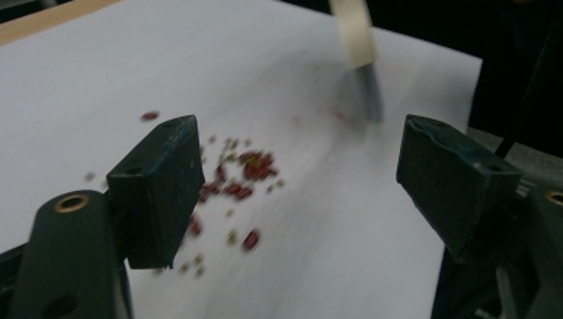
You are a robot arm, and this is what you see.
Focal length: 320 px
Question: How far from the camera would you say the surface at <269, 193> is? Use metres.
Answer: About 0.247 m.

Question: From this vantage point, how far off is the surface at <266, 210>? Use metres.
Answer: About 0.236 m.

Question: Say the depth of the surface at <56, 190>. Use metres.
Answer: About 0.234 m.

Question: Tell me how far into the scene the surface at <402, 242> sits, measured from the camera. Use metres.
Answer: About 0.226 m.

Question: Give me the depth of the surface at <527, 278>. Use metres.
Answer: About 0.066 m.

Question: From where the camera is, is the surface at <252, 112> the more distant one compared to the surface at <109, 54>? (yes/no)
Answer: No.

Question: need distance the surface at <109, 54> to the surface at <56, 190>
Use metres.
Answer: About 0.198 m.

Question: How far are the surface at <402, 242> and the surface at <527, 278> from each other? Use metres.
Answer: About 0.167 m.

